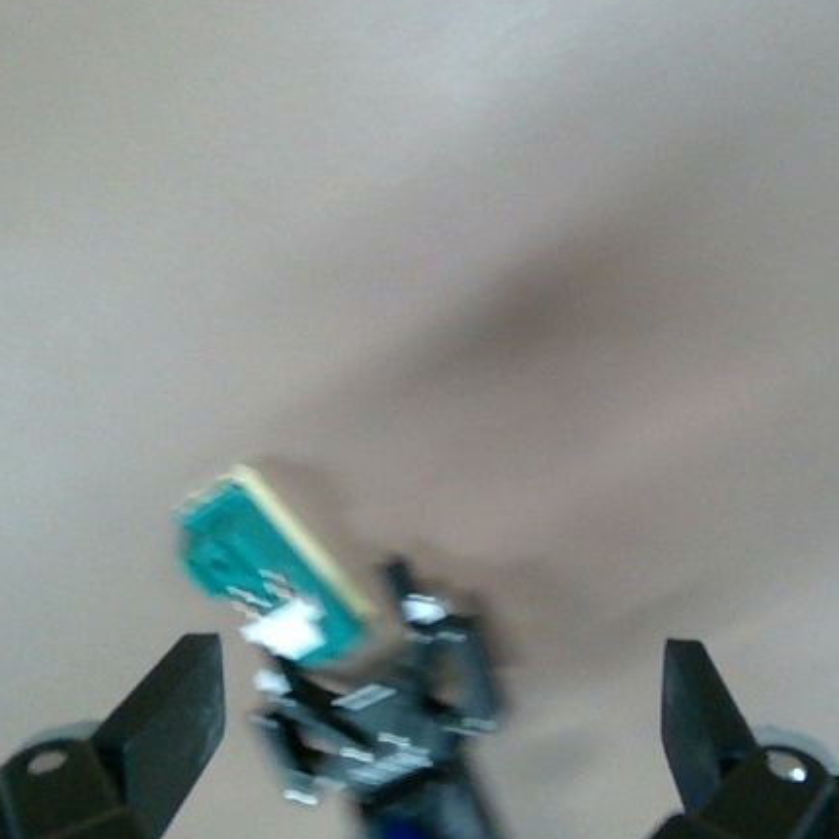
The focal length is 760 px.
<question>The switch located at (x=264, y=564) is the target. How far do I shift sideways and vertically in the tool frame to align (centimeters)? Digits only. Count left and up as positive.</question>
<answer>[11.2, -6.4]</answer>
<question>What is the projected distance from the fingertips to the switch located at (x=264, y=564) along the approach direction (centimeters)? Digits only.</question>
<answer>23.0</answer>
